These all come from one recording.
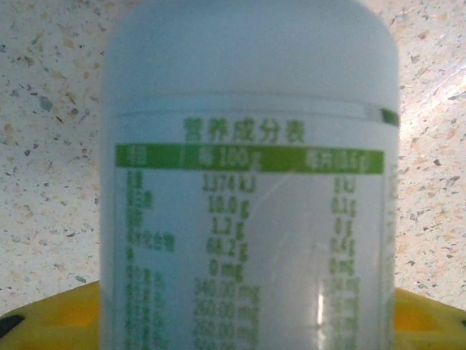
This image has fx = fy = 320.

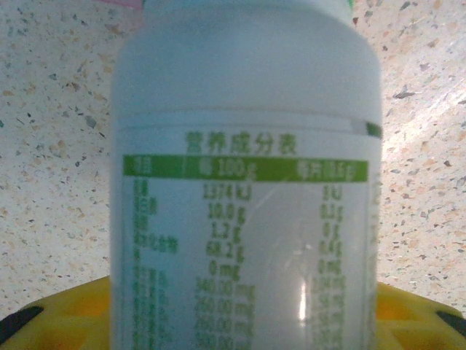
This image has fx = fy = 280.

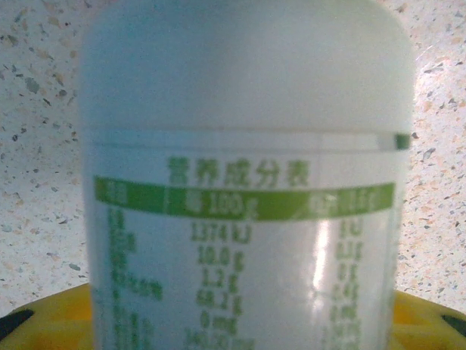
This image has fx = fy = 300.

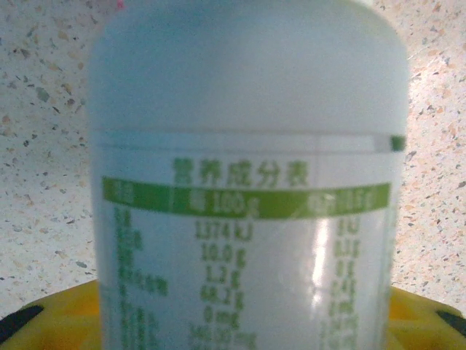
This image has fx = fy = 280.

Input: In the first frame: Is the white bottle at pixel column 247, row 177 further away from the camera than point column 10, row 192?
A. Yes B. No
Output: B
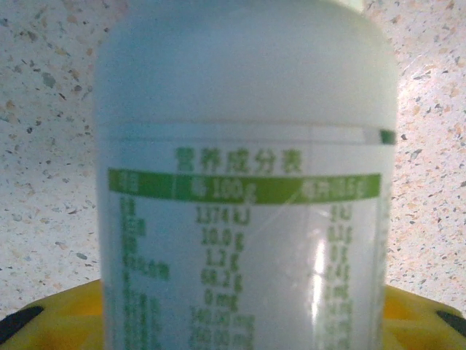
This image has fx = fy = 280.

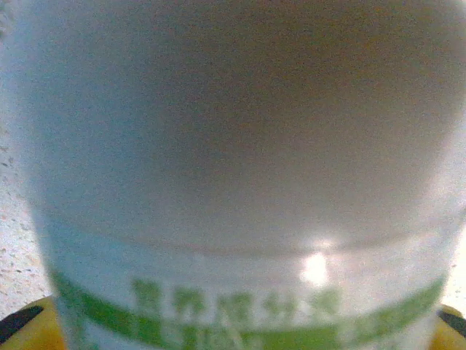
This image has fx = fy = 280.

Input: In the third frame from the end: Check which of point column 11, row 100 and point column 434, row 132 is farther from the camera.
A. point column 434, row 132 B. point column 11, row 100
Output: A
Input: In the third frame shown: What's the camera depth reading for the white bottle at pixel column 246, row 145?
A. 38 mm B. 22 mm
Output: A
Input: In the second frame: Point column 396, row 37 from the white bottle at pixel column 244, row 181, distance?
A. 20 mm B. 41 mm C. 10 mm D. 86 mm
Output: D
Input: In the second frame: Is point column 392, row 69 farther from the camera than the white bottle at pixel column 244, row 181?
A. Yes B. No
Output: A
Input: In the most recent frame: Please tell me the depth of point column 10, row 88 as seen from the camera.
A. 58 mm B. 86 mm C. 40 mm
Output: B
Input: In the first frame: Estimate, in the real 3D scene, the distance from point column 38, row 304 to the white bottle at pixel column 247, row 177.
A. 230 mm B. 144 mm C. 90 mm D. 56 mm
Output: D
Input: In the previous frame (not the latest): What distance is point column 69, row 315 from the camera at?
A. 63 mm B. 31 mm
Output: A
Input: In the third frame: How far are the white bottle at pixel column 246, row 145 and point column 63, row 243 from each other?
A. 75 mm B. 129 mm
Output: B
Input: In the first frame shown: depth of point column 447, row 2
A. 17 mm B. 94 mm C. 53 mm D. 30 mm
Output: B
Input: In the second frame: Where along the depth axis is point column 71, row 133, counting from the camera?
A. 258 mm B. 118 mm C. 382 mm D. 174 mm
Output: B
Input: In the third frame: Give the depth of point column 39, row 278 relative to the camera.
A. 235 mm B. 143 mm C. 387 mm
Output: B
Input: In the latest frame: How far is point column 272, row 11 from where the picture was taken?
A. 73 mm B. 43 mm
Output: A
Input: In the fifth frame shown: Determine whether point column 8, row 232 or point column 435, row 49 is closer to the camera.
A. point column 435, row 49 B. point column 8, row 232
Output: A
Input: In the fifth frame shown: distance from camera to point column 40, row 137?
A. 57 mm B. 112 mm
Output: B
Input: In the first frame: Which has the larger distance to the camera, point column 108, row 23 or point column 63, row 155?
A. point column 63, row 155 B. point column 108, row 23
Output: A
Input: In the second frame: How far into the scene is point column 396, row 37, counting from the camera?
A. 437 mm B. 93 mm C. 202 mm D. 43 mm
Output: B
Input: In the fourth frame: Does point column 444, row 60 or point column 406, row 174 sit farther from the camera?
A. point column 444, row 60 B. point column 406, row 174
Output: B
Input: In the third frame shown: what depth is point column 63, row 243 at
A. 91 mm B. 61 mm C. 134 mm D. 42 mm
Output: C
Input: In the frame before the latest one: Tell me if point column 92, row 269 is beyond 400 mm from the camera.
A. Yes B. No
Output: B
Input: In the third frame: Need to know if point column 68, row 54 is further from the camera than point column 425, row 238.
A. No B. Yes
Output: A
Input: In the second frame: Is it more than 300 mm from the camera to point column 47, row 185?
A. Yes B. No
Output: B
